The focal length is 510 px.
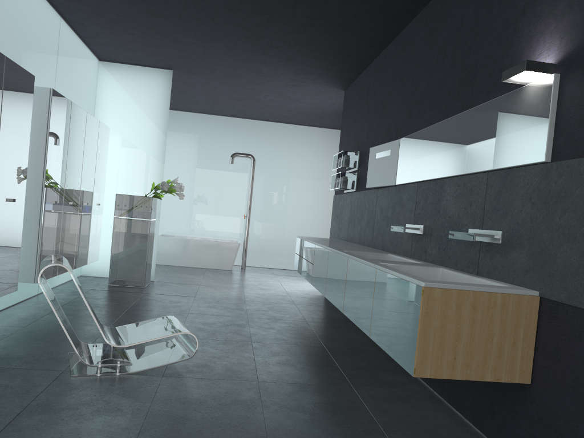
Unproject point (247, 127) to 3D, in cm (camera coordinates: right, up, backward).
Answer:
(-113, 263, -1295)

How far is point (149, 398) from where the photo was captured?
3.60 m

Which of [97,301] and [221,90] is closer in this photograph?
[97,301]

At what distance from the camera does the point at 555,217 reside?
2.93 metres

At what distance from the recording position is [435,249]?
15.0 ft

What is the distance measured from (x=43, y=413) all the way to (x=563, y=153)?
354 centimetres

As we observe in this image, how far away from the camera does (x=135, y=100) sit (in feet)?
29.2

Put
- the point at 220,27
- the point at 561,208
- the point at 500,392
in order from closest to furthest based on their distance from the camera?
1. the point at 561,208
2. the point at 500,392
3. the point at 220,27

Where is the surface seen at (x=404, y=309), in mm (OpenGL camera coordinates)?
(707, -501, -3189)

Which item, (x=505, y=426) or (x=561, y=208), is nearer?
(x=561, y=208)

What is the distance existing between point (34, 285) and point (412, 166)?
5.13 m

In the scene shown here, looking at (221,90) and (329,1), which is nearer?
(329,1)

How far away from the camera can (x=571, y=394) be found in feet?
8.84

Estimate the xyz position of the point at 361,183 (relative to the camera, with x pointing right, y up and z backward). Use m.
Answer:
(1.03, 0.68, -7.47)

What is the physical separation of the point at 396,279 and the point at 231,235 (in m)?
9.88

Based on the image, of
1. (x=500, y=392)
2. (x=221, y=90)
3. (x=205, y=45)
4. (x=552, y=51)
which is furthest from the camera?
(x=221, y=90)

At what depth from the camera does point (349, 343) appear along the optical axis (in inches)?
230

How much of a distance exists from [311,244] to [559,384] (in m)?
4.33

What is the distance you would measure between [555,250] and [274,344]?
10.7 feet

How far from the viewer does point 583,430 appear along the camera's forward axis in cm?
259

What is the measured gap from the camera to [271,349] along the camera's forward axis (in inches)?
207

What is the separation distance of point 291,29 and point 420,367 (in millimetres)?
4963

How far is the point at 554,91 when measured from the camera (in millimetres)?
3037
